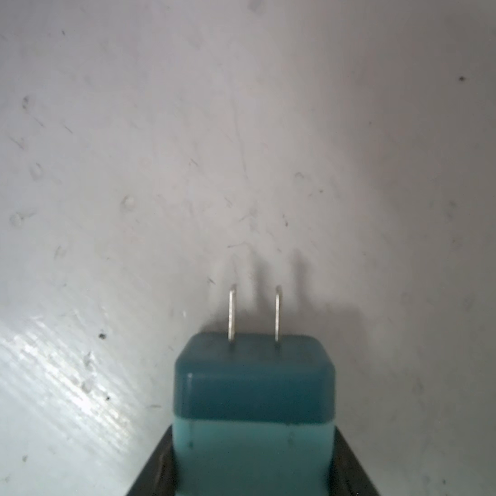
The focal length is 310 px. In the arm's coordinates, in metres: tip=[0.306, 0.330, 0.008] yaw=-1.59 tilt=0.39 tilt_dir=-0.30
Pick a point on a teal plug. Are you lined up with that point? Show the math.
Teal plug: at (263, 477)
Where the gripper would land: (248, 438)
Error right in the picture ≈ 0.001 m
Error up in the picture ≈ 0.005 m (measured in the arm's xy plane; from this camera angle, the point appears below the landing spot)
Picture right, in the arm's axes = (cos(yaw), sin(yaw)) = (cos(-1.59), sin(-1.59)) = (-0.019, -1.000)
Picture up, in the arm's axes = (-sin(yaw), cos(yaw)) = (1.000, -0.019)
Move = error right × picture right + error up × picture up = 0.001 × (-0.019, -1.000) + 0.005 × (1.000, -0.019) = (0.005, -0.001) m
New position = tip + move = (0.306, 0.330) + (0.005, -0.001) = (0.311, 0.329) m
Distance to move = √(0.005² + (-0.001)²) = 0.005 m
Lined up (within 0.02 m)? 0.005 < 0.02, so yes
